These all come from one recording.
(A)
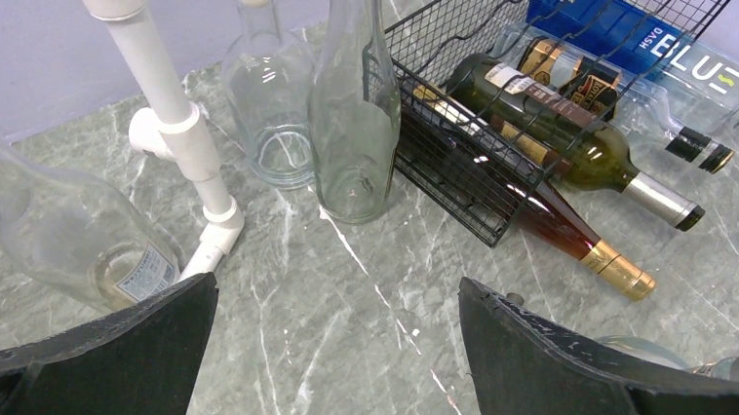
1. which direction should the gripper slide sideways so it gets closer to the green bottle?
Right.
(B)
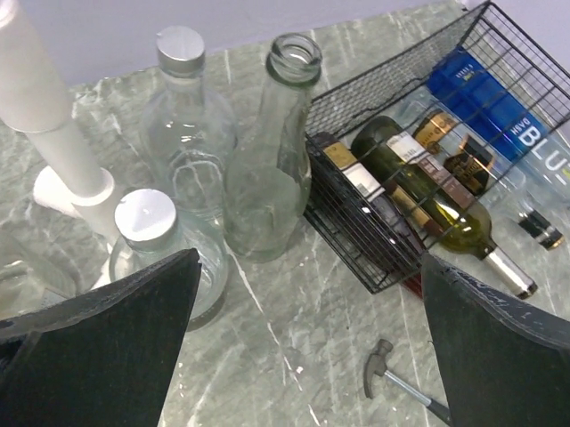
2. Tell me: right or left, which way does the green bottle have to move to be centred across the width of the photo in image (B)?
Left.
